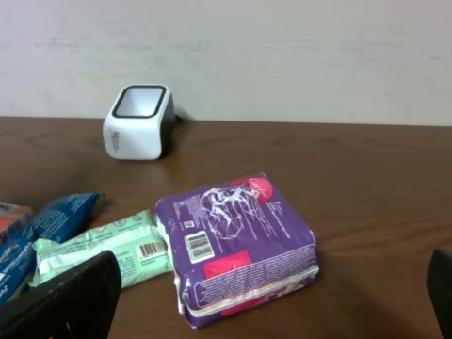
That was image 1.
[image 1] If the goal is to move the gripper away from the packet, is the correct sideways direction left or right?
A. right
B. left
A
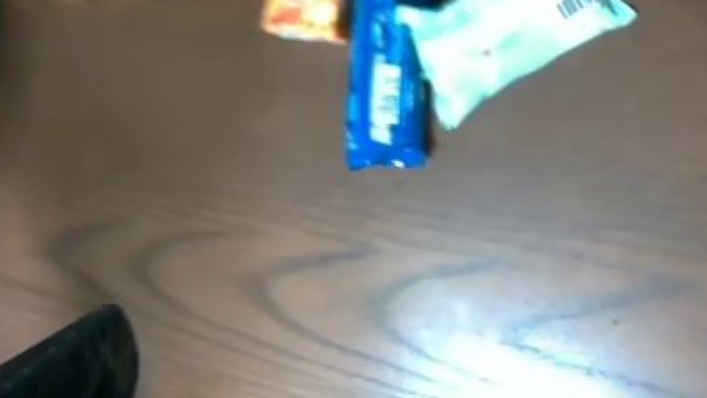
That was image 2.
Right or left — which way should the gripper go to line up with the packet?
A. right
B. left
A
